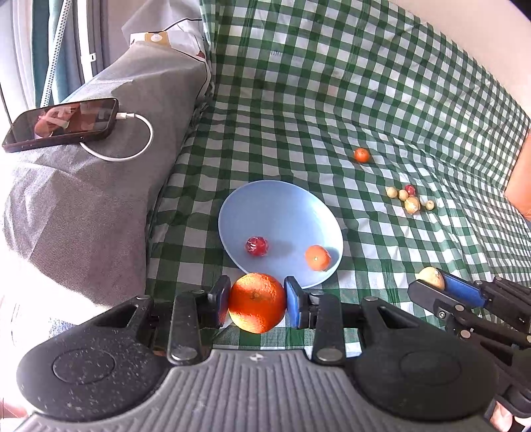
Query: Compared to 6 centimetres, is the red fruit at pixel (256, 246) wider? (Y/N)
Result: N
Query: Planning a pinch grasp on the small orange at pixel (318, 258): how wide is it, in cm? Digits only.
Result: 3.6
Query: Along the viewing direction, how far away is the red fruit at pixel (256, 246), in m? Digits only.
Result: 0.331
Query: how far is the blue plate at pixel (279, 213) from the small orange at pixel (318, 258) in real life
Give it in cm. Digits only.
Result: 10.3
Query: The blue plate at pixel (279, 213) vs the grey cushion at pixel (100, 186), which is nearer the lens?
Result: grey cushion
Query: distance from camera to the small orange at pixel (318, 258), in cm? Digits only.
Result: 33.6
